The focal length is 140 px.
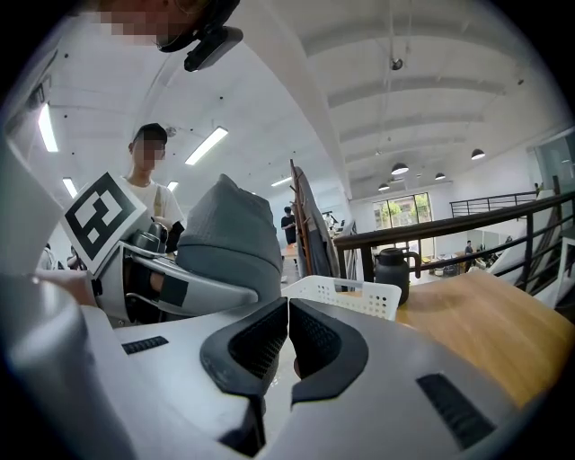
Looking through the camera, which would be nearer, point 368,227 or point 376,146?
point 376,146

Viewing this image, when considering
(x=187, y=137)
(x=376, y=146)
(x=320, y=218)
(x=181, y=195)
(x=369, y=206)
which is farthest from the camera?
(x=369, y=206)

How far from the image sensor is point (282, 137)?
3.234 metres

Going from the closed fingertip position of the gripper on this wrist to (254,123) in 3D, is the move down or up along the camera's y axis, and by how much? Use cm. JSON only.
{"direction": "up", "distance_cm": 247.9}

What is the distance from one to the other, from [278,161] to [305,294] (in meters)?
4.825

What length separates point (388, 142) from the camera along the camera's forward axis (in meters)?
3.398

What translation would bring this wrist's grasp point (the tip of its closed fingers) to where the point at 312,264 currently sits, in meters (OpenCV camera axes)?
(0.200, 0.223, 0.994)

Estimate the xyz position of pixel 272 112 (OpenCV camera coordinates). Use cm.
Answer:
(-34.5, -250.9, 232.2)

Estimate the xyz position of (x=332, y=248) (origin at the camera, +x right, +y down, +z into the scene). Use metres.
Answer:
(0.377, 0.147, 1.131)

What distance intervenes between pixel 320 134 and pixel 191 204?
538.2cm

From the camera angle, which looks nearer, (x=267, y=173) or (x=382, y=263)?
(x=382, y=263)

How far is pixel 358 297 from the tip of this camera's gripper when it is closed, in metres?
0.258

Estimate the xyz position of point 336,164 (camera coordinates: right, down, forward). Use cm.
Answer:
(90.8, -127.5, 237.1)

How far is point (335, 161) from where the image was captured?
222.4 centimetres

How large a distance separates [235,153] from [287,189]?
8.067ft

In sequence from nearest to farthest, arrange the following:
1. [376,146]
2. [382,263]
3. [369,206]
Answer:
[382,263] < [376,146] < [369,206]

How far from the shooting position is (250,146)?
131.32 inches

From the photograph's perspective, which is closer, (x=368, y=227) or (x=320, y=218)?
(x=320, y=218)

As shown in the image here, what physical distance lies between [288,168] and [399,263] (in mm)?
5234

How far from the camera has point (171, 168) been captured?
3.065 meters

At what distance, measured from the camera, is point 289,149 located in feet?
12.603

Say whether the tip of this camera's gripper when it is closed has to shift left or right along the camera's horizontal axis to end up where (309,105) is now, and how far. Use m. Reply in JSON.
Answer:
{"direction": "right", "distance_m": 0.187}

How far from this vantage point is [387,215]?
554.0 centimetres

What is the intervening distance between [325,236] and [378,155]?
5374 millimetres

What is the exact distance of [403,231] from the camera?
580 millimetres

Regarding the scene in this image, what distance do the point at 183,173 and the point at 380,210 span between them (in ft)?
26.507

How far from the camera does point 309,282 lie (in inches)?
15.03
